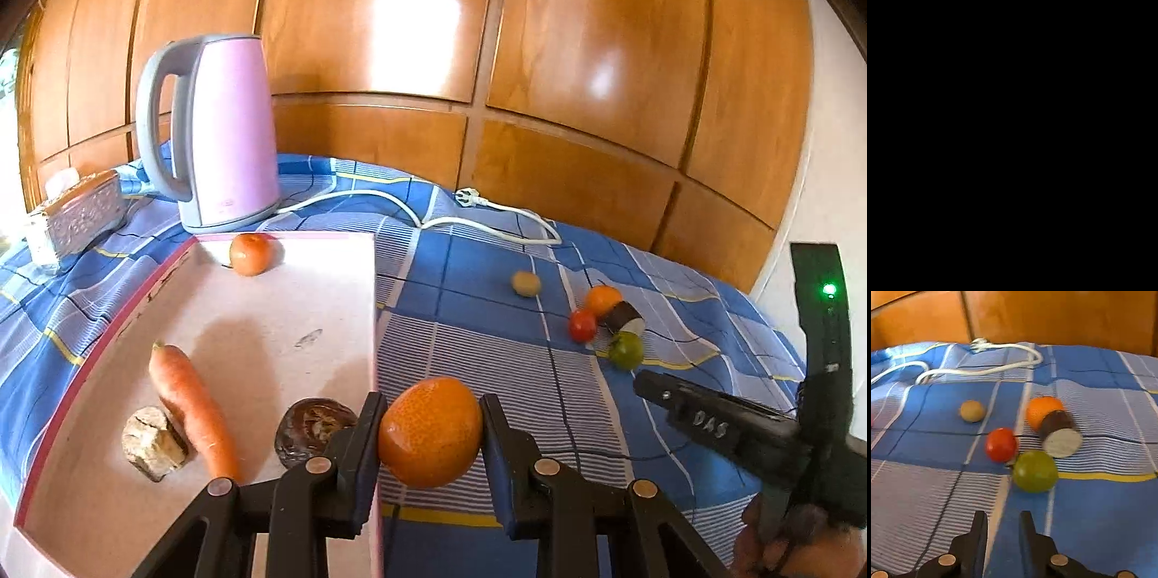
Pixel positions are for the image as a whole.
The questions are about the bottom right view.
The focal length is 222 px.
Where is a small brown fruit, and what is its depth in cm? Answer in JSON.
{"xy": [971, 410], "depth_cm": 23.8}
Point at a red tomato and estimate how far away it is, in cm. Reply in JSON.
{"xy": [1002, 443], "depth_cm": 18.6}
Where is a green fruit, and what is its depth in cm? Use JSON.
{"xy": [1036, 471], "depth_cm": 15.4}
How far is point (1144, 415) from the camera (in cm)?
21.8
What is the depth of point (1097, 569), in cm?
11.5
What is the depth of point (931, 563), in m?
0.072
